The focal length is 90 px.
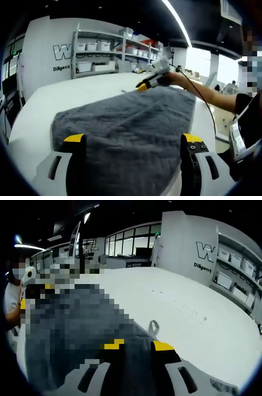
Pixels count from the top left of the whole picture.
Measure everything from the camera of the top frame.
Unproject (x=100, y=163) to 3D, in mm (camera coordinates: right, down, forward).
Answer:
(-53, 111, 107)

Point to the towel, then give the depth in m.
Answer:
(127, 130), 0.190 m

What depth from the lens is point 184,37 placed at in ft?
10.819

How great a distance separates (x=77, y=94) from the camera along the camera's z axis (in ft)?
1.263

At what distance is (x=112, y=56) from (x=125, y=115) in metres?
3.112

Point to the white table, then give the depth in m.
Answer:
(73,92), 0.419 m

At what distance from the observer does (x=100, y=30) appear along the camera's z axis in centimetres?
213.4

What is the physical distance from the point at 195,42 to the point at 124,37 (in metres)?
4.409

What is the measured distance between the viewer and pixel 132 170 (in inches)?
4.02

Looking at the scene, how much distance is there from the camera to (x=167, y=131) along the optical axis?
193mm

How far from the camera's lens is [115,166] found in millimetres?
107

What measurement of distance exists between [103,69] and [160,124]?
2.517 metres

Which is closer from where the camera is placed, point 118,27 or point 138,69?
point 138,69

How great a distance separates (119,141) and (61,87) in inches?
26.07

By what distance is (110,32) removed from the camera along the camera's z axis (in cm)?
242.1

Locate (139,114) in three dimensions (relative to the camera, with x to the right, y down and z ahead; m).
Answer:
(0.019, 0.051, 0.252)

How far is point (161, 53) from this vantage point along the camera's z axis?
187.52 inches

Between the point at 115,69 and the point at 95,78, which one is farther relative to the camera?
the point at 115,69

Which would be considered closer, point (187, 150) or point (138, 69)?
point (187, 150)
